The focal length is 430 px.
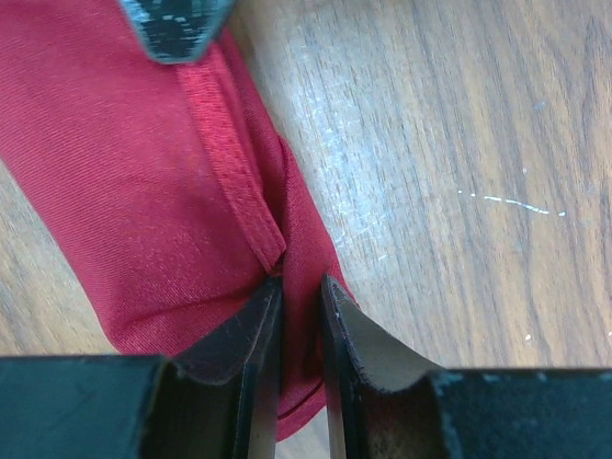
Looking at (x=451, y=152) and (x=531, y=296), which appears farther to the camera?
(x=531, y=296)

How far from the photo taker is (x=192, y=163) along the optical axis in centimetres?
12.7

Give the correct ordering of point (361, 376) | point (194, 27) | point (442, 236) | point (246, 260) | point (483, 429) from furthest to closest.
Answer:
point (442, 236) → point (246, 260) → point (194, 27) → point (361, 376) → point (483, 429)

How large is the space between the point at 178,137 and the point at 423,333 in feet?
0.383

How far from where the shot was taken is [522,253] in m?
0.165

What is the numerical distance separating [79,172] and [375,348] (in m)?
0.095

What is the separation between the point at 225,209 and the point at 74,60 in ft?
0.190

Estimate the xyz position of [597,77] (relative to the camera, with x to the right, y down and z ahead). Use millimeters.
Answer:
(101, -53, 149)

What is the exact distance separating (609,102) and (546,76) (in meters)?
0.027

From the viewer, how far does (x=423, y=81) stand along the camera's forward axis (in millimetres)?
142

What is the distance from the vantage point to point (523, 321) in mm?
174

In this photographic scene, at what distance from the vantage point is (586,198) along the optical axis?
0.162 metres

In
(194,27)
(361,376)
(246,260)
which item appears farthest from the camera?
(246,260)

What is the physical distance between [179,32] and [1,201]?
0.292 feet

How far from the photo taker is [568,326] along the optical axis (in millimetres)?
178

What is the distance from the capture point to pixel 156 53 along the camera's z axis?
0.333 ft

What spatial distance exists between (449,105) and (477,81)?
1.2 centimetres

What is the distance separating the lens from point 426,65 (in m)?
0.141

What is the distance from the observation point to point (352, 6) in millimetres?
133

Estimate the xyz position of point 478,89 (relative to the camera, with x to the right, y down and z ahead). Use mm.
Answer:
(58, -47, 145)

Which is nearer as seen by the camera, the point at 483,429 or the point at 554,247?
the point at 483,429

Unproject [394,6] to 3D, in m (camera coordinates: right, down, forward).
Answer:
(0.028, -0.070, 0.135)
